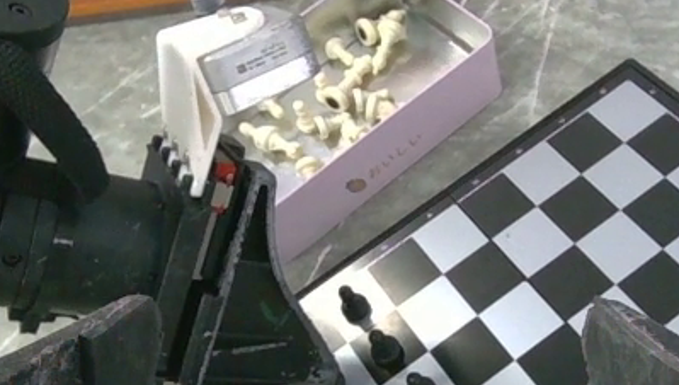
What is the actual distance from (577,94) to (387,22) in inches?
5.48

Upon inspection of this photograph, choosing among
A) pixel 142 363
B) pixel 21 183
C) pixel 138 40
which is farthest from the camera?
pixel 138 40

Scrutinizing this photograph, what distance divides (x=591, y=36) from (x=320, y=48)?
18.4 cm

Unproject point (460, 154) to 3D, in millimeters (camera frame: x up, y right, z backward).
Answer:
(24, 76, -458)

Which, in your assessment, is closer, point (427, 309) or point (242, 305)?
point (242, 305)

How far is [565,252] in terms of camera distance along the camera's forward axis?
0.38m

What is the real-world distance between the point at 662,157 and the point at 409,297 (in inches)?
6.30

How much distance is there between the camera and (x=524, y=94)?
0.47 metres

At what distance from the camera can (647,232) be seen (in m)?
0.38

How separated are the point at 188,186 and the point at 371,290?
0.16 metres

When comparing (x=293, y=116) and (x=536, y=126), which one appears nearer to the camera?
(x=536, y=126)

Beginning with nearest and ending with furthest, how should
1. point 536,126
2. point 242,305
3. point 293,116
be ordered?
point 242,305 < point 536,126 < point 293,116

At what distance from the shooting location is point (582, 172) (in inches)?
16.00

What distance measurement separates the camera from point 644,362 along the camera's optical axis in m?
0.11

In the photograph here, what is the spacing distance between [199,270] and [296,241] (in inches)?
6.29

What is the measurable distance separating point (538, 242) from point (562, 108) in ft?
0.30

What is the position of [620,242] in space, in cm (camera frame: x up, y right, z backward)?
(-2.6, 14.8, -37.7)

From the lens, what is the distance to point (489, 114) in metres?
0.47

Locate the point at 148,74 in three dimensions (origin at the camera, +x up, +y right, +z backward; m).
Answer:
(0.091, -0.145, -0.587)

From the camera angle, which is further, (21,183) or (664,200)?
(664,200)

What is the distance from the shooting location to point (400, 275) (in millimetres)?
407

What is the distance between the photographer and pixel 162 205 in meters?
0.29

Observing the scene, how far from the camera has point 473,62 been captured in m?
0.44
